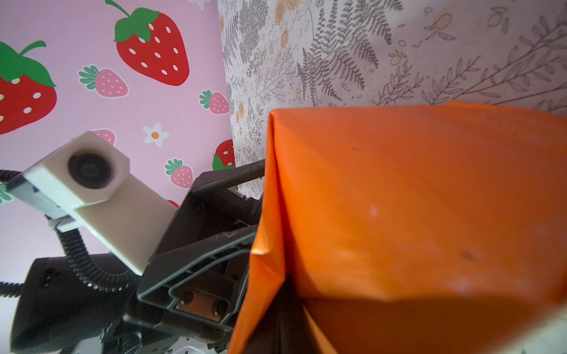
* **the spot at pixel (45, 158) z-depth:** 10 cm.
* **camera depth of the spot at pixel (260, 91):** 39 cm.
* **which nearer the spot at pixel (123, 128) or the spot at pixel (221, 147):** The spot at pixel (123, 128).
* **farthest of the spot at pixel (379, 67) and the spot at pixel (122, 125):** The spot at pixel (122, 125).
